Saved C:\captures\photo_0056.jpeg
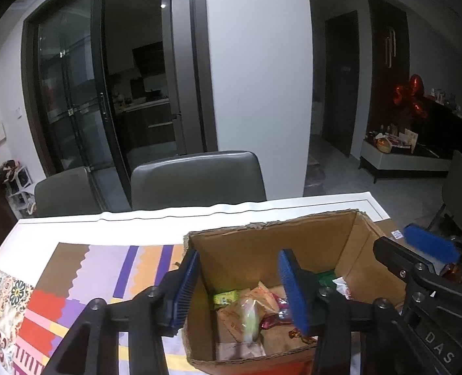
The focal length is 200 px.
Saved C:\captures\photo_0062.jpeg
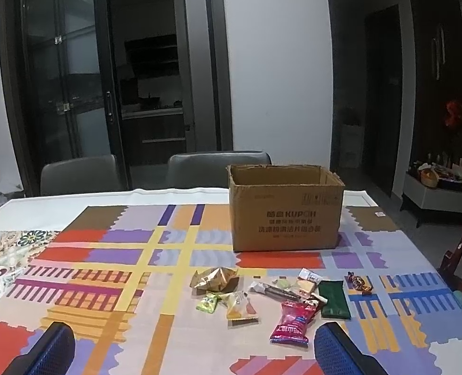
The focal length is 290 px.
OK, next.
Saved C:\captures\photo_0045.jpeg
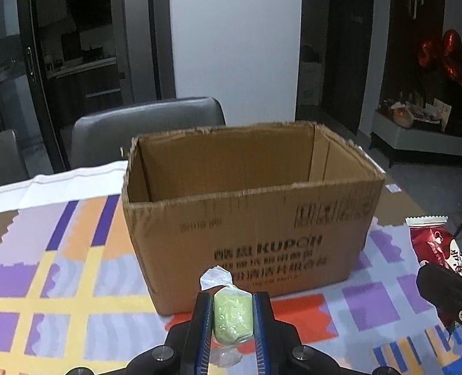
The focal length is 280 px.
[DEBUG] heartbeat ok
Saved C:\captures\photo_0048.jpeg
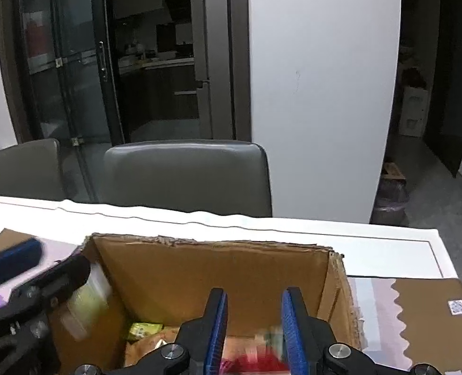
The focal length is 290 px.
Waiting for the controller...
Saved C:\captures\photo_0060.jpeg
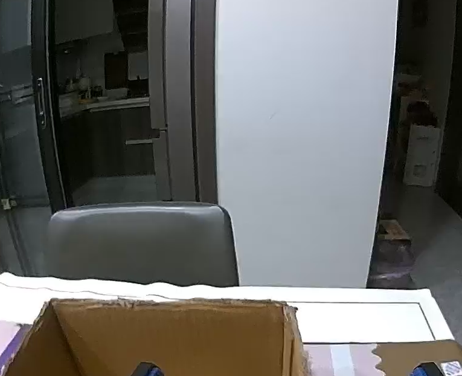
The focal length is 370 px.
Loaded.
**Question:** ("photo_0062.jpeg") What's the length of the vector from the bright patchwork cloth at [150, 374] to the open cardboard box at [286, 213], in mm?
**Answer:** 396 mm

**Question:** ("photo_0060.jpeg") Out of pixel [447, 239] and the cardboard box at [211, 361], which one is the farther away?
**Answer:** pixel [447, 239]

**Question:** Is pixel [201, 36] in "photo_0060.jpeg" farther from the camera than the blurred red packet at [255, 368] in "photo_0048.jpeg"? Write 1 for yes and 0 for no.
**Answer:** 1

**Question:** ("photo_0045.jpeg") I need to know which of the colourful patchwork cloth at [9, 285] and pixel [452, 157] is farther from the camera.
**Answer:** pixel [452, 157]

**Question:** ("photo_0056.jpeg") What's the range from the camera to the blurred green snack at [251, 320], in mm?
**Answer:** 222 mm

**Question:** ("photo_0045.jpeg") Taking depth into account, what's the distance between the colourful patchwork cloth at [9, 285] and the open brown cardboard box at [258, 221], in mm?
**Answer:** 385 mm

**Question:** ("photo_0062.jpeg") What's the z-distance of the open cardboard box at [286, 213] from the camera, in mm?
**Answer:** 586 mm

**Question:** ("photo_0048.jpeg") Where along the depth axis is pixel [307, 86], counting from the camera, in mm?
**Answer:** 1109 mm

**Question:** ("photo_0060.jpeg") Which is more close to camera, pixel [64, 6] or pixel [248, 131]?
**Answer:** pixel [248, 131]

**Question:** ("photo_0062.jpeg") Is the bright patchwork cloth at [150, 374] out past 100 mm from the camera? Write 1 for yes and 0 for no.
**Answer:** 1

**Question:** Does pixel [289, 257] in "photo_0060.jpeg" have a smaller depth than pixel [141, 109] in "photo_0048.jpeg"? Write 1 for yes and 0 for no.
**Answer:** 1

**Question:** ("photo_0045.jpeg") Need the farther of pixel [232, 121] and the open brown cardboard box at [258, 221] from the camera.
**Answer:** pixel [232, 121]

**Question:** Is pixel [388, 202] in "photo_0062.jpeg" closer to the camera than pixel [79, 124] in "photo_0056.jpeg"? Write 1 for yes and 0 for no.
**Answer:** 0

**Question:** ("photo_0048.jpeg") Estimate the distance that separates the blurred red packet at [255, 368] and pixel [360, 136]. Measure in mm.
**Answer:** 1123 mm

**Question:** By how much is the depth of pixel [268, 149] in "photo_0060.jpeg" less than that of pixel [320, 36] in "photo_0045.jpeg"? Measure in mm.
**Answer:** 1793 mm

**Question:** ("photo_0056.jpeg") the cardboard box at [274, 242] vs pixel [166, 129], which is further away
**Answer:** pixel [166, 129]

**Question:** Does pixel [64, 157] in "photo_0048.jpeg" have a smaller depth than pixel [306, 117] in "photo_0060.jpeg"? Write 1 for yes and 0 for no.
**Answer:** 0

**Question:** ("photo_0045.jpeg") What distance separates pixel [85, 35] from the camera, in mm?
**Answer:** 2835 mm

